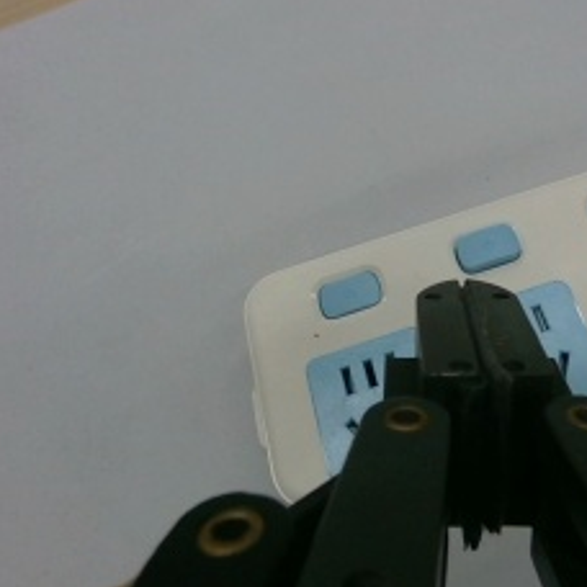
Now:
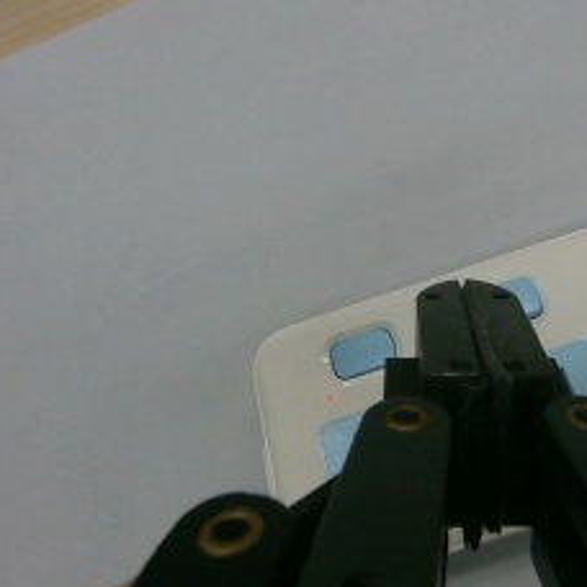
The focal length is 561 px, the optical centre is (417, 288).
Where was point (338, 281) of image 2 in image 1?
[326, 239]
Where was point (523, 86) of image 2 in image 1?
[506, 59]
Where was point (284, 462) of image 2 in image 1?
[272, 396]
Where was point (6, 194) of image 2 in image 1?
[0, 159]
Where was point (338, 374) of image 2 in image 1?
[325, 313]
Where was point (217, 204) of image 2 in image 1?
[209, 168]
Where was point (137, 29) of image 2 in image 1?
[132, 5]
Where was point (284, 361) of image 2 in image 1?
[273, 303]
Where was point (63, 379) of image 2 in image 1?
[55, 333]
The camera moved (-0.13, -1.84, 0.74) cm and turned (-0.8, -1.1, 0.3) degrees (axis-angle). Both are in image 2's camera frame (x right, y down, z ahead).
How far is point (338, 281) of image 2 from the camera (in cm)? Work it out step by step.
In image 1: (326, 239)
Lens distortion: small
Without the rotation = (326, 239) rotated by (0.8, 1.1, -0.3) degrees = (337, 232)
Disparity in y = 232 - 281 = -49 px
Pixels from centre = 232 - 288 = -56 px
Depth = (focal length · move down - pixels from centre · move ahead) / disparity = (561 · (-1.84) - (-56) · 0.74) / (-49) = (-1032.24 - (-41.44)) / (-49) = -990.8 / (-49) = 20.2 cm
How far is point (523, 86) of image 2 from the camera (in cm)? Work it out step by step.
In image 1: (506, 59)
Lens distortion: small
Without the rotation = (506, 59) rotated by (0.8, 1.1, -0.3) degrees = (516, 49)
Disparity in y = 49 - 86 = -37 px
Pixels from centre = 49 - 288 = -239 px
Depth = (focal length · move down - pixels from centre · move ahead) / disparity = (561 · (-1.84) - (-239) · 0.74) / (-37) = (-1032.24 - (-176.86)) / (-37) = -855.38 / (-37) = 23.1 cm
